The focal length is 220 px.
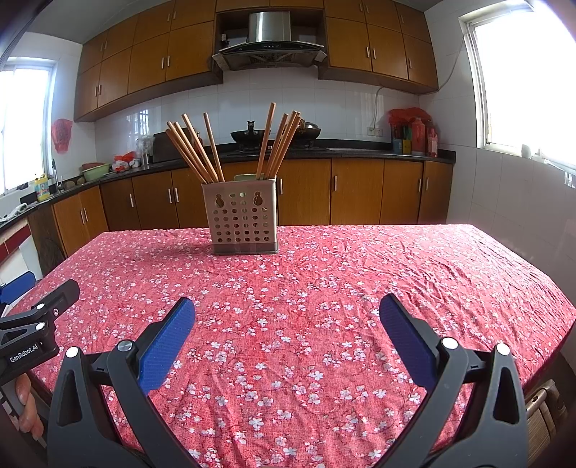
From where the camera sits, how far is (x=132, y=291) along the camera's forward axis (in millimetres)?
301

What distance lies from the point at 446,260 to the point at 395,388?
326mm

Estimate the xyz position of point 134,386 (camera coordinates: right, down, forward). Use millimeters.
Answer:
(-48, 47, 44)

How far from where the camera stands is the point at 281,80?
170.2 cm

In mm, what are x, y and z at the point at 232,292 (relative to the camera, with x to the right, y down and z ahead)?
(-82, 87, 314)

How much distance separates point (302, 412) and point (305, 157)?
58.04 inches

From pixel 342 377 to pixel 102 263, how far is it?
52.6 cm

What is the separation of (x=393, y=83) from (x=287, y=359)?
7.482 feet

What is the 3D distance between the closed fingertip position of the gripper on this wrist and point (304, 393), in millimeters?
121

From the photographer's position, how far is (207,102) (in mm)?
1727

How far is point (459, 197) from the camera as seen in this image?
4.914 ft

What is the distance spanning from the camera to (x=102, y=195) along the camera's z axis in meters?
1.41

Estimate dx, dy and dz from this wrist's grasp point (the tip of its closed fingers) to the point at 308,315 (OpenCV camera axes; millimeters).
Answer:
(26, 68, 142)

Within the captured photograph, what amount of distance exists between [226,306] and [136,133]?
238.4 centimetres

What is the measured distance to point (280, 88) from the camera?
5.683 feet

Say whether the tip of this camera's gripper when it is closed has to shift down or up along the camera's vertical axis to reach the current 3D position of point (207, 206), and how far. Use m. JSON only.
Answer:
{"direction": "up", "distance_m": 0.086}

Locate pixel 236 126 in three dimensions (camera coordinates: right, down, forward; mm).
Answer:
(-467, -991, 1843)

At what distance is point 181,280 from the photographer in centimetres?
34.1

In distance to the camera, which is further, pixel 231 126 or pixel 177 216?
pixel 231 126

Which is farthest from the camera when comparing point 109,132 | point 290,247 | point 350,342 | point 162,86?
point 109,132

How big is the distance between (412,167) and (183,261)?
5.667 ft

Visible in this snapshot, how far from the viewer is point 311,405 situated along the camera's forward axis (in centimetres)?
15.6

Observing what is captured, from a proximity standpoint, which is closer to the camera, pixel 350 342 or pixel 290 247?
pixel 350 342

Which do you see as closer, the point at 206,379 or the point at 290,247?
the point at 206,379

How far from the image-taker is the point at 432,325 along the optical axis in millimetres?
224

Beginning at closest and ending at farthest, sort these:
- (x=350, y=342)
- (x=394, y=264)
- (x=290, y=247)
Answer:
1. (x=350, y=342)
2. (x=394, y=264)
3. (x=290, y=247)

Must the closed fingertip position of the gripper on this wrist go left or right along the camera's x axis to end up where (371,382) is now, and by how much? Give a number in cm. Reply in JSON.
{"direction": "right", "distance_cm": 8.2}
